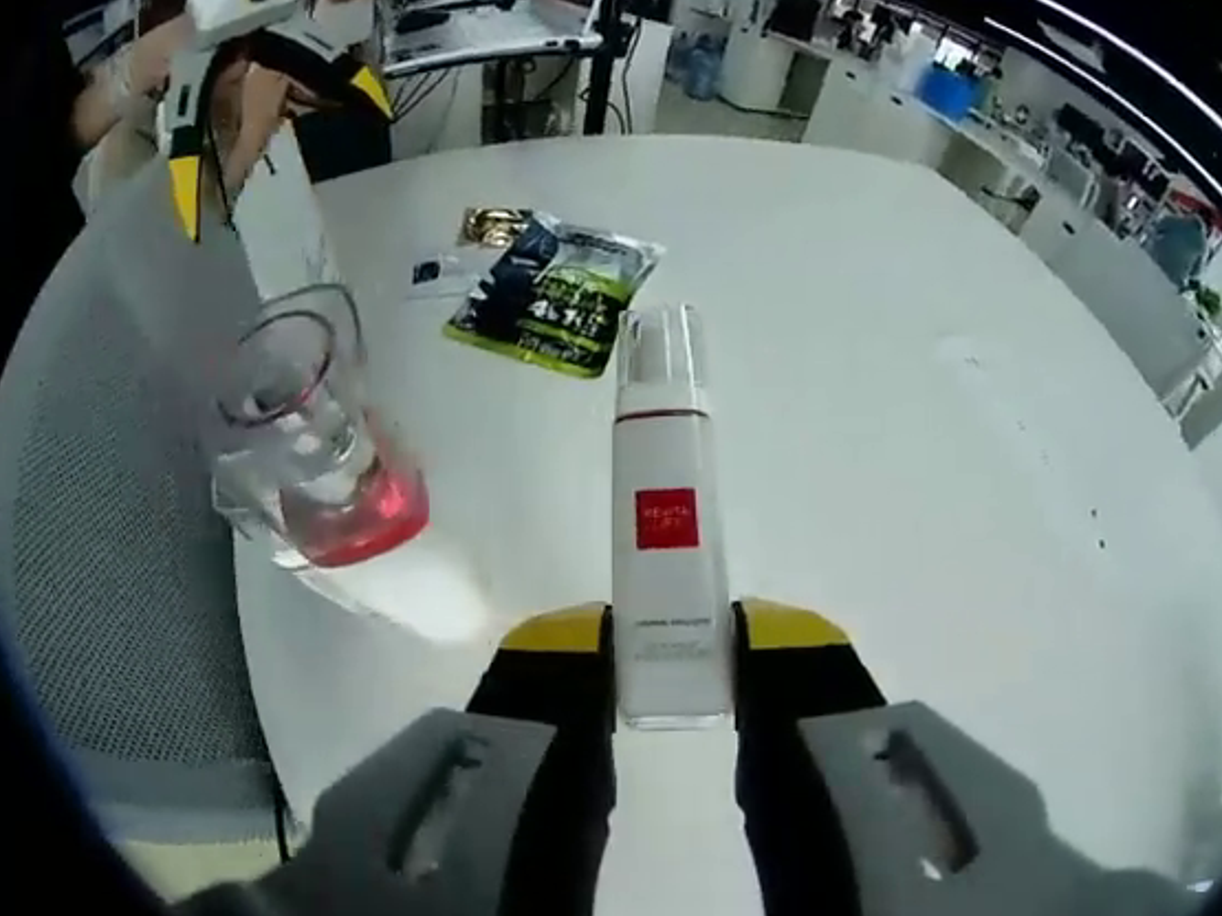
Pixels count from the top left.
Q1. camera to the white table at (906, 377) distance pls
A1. 35 centimetres

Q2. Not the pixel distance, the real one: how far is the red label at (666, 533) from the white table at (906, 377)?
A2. 31 centimetres

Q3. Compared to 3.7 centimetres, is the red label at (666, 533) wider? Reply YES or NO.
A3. NO

